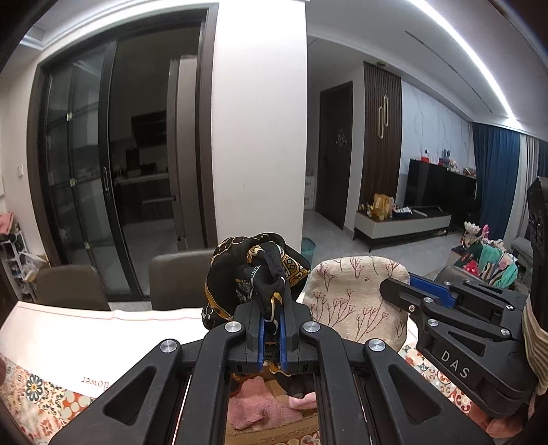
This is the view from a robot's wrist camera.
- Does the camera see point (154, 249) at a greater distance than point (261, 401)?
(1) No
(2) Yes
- (2) Yes
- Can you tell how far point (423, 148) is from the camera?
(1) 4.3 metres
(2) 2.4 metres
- (2) 2.4 metres
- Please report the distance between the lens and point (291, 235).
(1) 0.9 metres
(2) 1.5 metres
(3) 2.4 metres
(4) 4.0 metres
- (2) 1.5 metres
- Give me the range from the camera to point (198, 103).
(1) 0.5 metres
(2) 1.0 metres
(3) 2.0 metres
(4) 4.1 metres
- (2) 1.0 metres
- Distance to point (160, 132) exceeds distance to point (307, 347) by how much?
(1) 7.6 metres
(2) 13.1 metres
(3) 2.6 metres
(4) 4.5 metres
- (3) 2.6 metres
